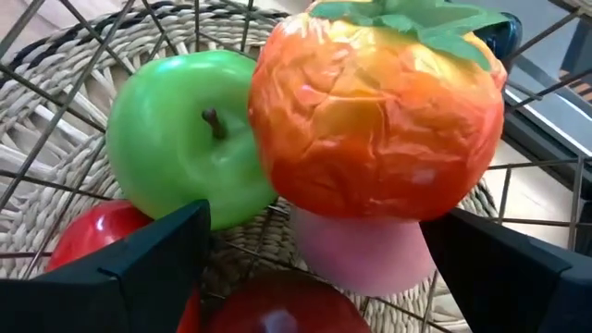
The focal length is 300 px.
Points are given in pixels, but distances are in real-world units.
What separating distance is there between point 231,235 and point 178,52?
0.117m

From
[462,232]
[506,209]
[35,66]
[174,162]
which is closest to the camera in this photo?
[462,232]

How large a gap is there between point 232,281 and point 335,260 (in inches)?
3.23

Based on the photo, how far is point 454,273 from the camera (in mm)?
90

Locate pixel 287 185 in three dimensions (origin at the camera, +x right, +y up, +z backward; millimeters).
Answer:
(-2, -5, -81)

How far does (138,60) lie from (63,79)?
0.042m

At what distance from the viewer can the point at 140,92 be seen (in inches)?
4.58

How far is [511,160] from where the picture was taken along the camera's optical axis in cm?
23.5

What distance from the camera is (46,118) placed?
0.548ft

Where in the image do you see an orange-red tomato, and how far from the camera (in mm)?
[379,120], 69 mm

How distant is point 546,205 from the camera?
234 mm

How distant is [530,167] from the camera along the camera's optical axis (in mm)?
238

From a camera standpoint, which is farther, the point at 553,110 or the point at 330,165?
the point at 553,110

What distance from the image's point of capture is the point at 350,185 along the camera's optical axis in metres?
0.074

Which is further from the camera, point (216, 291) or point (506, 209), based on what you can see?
point (506, 209)

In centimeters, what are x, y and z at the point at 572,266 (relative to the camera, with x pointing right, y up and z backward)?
(5.8, -2.1, -6.3)

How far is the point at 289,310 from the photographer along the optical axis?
119mm

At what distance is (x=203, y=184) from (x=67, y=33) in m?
0.147
